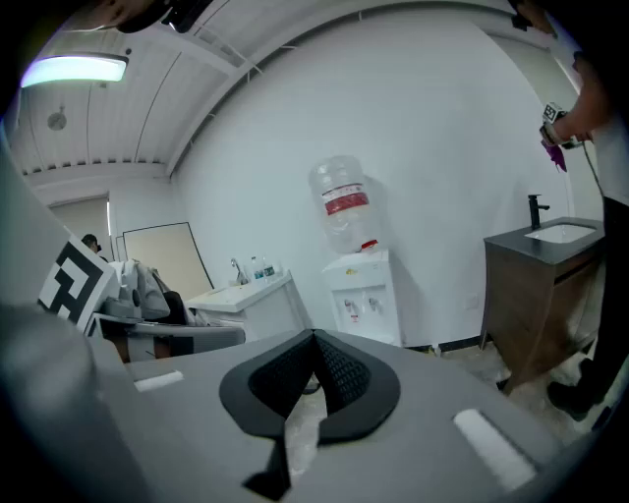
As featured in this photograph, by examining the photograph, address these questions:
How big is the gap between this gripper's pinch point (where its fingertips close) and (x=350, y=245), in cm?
54.9

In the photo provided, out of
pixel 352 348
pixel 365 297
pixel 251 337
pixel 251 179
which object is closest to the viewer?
pixel 352 348

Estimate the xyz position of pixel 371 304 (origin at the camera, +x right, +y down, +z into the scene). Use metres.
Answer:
(0.241, 0.220, 0.591)

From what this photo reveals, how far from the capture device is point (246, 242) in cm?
117.6

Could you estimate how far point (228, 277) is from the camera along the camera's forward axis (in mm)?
1429

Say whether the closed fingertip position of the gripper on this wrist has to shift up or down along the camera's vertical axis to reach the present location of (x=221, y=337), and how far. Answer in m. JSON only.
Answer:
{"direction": "down", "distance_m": 0.030}

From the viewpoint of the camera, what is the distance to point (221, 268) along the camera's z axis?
4.759ft

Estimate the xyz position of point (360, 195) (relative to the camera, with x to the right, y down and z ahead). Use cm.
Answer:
(18.3, -23.1, 57.2)

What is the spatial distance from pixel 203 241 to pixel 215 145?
3.431ft

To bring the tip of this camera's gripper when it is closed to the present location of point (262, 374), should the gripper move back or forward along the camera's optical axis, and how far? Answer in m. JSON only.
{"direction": "back", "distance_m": 0.049}

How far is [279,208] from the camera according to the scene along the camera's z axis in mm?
966

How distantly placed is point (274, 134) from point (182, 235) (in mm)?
1588

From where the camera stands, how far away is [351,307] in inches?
25.72

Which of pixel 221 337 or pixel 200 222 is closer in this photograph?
pixel 221 337

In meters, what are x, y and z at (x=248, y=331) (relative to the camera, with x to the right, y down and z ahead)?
(-0.376, 0.444, 0.733)

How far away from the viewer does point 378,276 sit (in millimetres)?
538

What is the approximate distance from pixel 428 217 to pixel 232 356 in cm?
86.1

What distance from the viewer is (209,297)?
1021 millimetres

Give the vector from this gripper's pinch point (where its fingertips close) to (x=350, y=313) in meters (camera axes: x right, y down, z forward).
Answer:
(0.173, 0.239, 0.558)

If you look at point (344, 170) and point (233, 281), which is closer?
point (344, 170)

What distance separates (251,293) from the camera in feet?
2.607

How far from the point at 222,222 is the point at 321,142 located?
1.110 meters

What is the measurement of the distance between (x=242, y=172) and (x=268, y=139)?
0.342 metres

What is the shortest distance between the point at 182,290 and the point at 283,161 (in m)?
1.702

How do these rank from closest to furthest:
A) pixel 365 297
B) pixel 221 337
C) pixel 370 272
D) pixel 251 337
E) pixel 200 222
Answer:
pixel 221 337 < pixel 370 272 < pixel 365 297 < pixel 251 337 < pixel 200 222

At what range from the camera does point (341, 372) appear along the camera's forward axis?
74 millimetres

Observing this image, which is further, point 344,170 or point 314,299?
point 314,299
